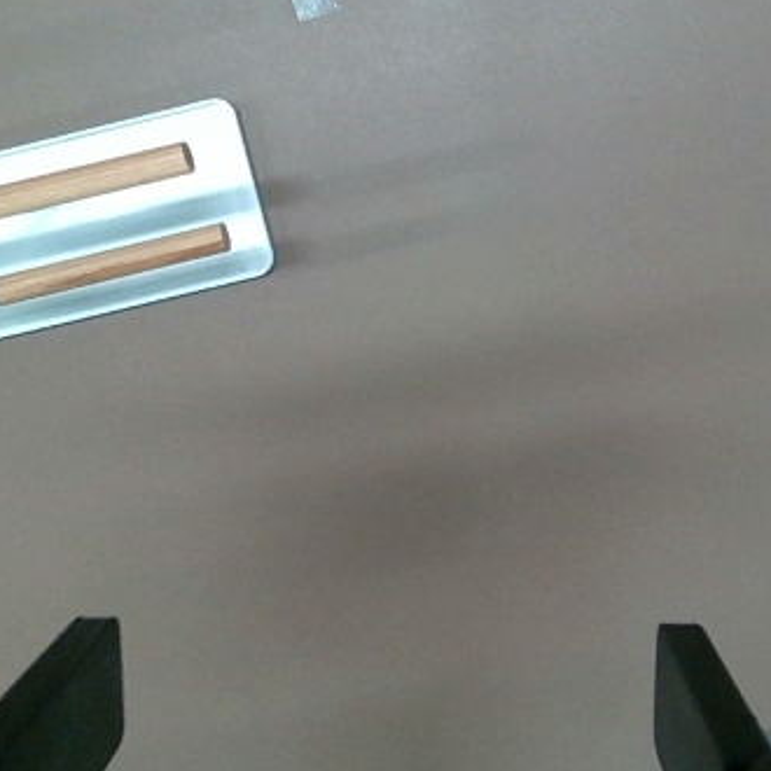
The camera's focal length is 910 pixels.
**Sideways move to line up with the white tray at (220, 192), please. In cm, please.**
12.4 cm left.

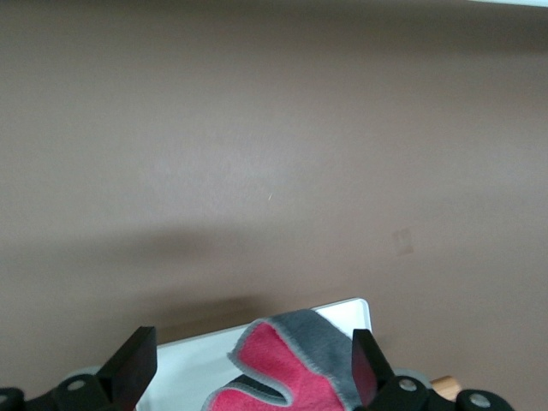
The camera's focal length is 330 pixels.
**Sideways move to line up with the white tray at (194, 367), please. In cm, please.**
6.8 cm left.

